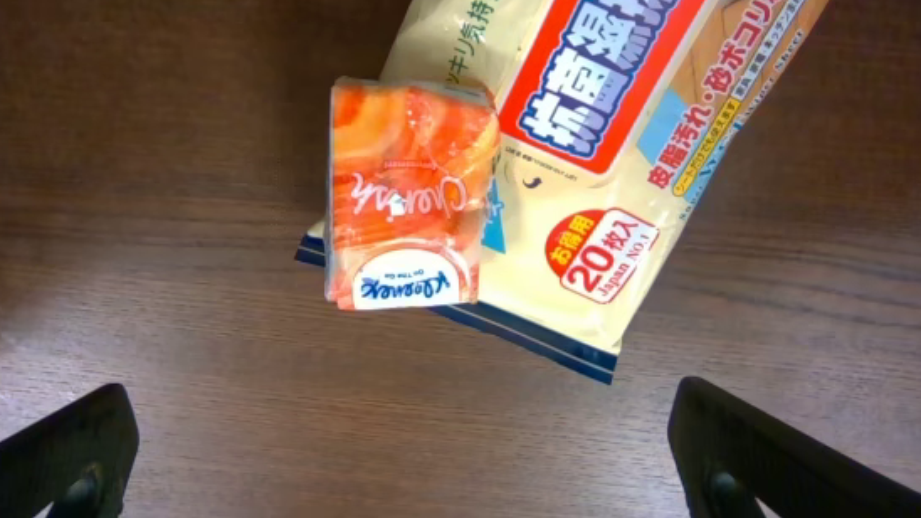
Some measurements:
Any idea how wide the small orange packet at x=414, y=133 is?
I'd say 2.0 inches.
